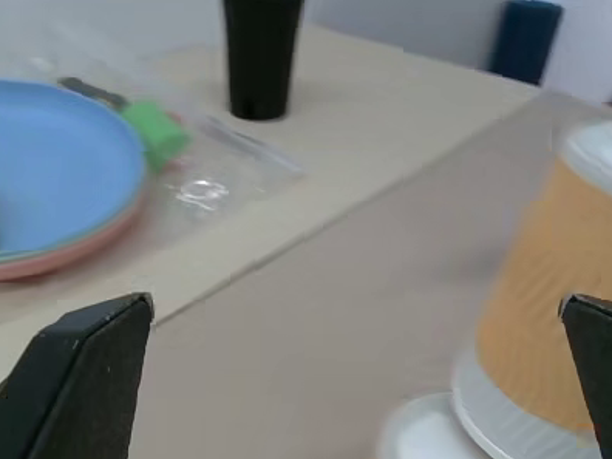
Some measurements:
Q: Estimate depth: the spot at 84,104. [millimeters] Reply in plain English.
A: The distance between the lens and the spot at 84,104 is 455 mm.
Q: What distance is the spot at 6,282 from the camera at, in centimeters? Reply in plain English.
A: The spot at 6,282 sits 34.3 cm from the camera.
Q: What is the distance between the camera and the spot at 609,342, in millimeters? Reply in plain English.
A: From where the picture was taken, the spot at 609,342 is about 88 mm away.
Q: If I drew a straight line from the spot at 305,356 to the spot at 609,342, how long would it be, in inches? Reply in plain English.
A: The spot at 305,356 and the spot at 609,342 sit about 9.5 in from each other.
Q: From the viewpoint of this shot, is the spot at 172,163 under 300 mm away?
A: No.
